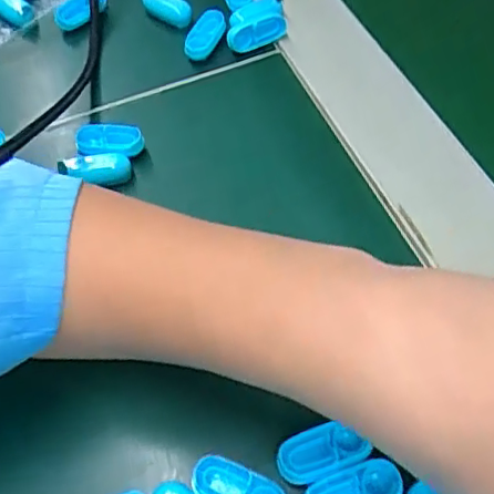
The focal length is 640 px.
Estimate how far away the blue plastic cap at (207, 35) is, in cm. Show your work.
Edge pixels: (222, 11), (189, 59)
True size ≈ 3.3 cm
Size in the image = √((222 − 189)² + (59 − 11)²) = 58 px
Distance from the camera = focal length × true size ÷ size in the image = 640 × 3.3 ÷ 58 = 36.4 cm
